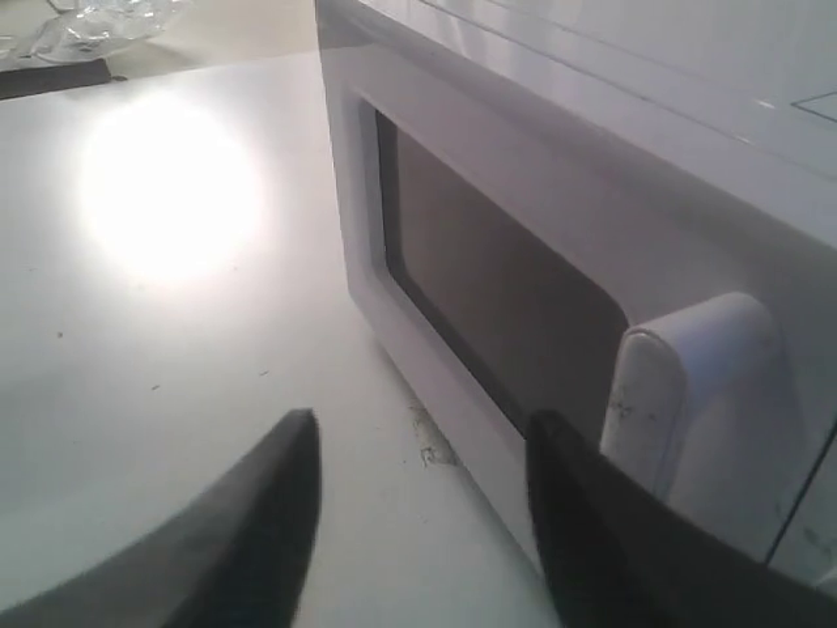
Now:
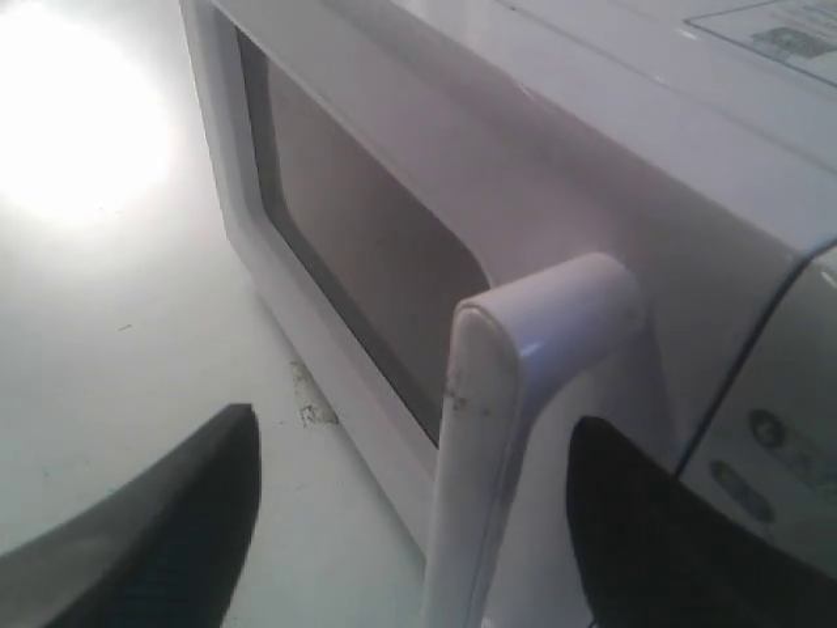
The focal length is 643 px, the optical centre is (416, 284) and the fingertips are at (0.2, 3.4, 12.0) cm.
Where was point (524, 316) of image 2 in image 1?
[683, 339]
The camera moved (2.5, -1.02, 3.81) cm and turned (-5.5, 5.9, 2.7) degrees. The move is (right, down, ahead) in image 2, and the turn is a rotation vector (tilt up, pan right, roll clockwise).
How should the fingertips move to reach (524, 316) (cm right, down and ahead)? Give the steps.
In image 1: (683, 339)
Lens distortion: small
Corrected for the turn = (683, 339) rotated by (5.5, -5.9, -2.7) degrees = (608, 266)
Parallax in x = 608 - 524 = 84 px
Pixels from centre = 608 - 416 = 192 px
Depth = (focal length * move right - pixels from centre * move ahead) / parallax = (643 * 2.5 - 192 * 3.81) / 84 = (1607.5 - 731.52) / 84 = 875.98 / 84 = 10.4 cm
Right of the camera = (x - centre x) * depth / focal length = (524 - 416) * 10.4 / 643 = 1.7 cm
Down from the camera = (y - centre y) * depth / focal length = (316 - 284) * 10.4 / 643 = 0.5 cm
From the fingertips = (right, down, depth) - fingertips = (1.7, 0.5, 10.4) - (0.2, 3.4, 12.0) = (1.5, -2.9, -1.6) cm
Between the fingers? no
